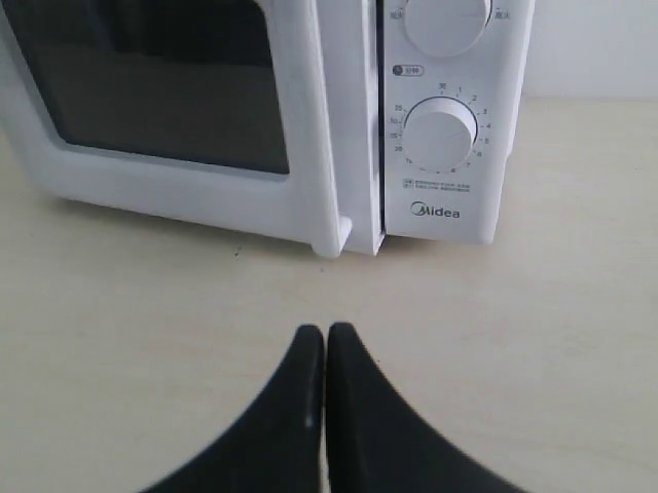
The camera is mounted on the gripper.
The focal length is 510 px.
Along the camera's viewing axis, the spot at (170, 169) is three hundred ninety-two millimetres out.
Looking through the camera, the Midea logo at (436, 212) is about three hundred sixty-three millimetres away.
The z-distance from the camera to the spot at (638, 299) is three hundred forty millimetres.
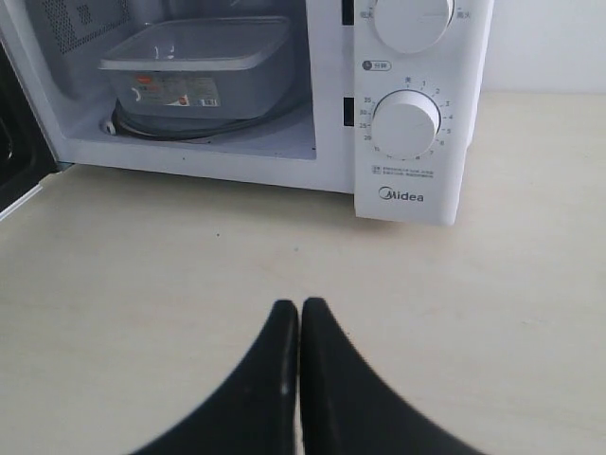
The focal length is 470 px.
Along the camera's viewing axis, the container at (199, 66) is four hundred thirty millimetres out.
Looking through the camera, the dials at (406, 124) is about three hundred eleven millimetres away.
The z-distance from the camera to the spot at (133, 137) is four hundred seventy-six millimetres.
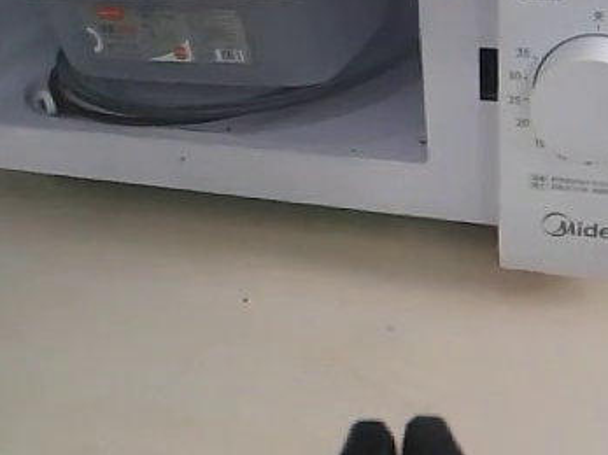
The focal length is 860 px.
Along the camera's viewing axis, the desk at (109, 359) is four hundred three millimetres out.
Looking through the camera, the spot at (367, 23) is about four hundred sixty-nine millimetres away.
The z-distance from the camera to the spot at (219, 391) is three hundred seventy-five millimetres.
